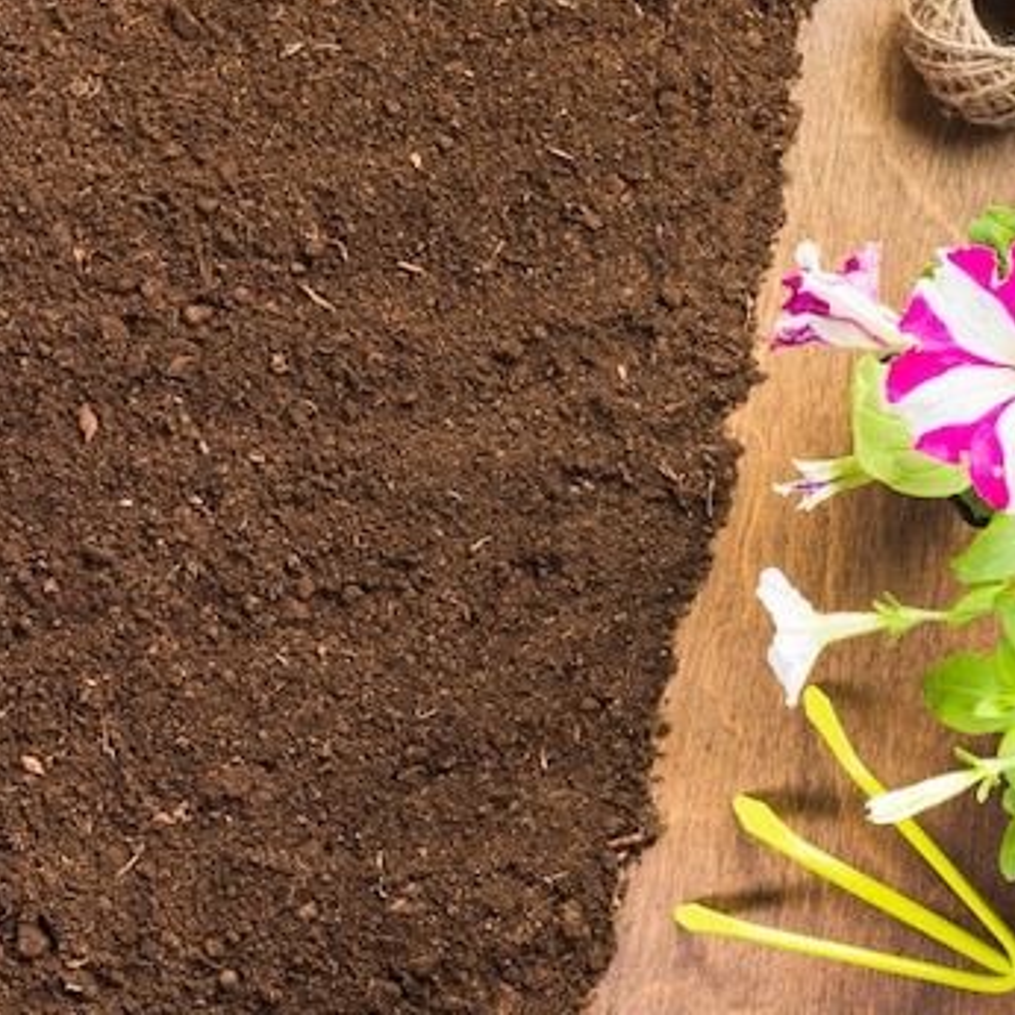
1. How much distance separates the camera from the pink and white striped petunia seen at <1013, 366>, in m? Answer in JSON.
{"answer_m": 0.635}
